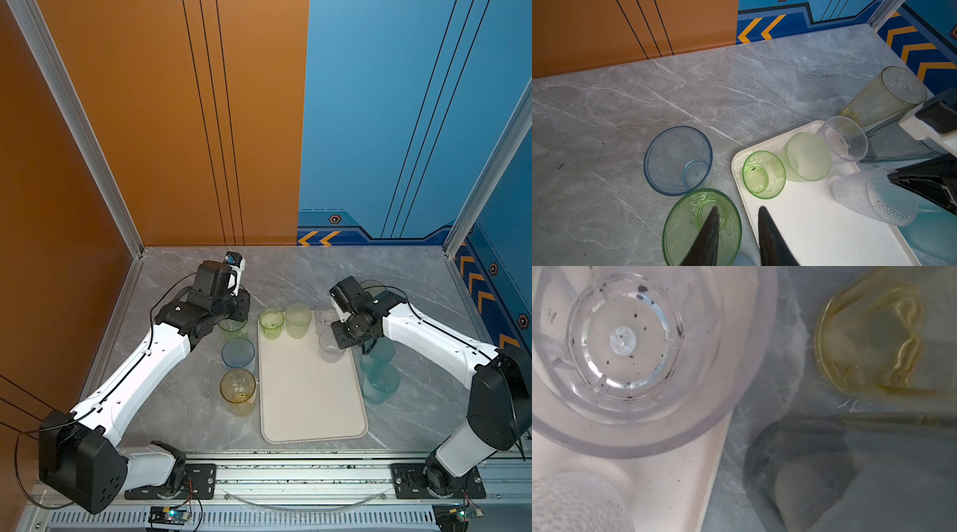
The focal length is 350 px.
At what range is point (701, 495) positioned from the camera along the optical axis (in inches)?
7.09

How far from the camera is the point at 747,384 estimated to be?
4.02 inches

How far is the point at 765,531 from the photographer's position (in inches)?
7.94

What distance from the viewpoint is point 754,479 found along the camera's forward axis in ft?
0.635

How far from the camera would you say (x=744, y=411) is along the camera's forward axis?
19.8cm

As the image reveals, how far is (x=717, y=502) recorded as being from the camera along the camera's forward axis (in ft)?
0.637

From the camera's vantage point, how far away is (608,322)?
17.0cm

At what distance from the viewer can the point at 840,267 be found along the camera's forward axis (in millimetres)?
215
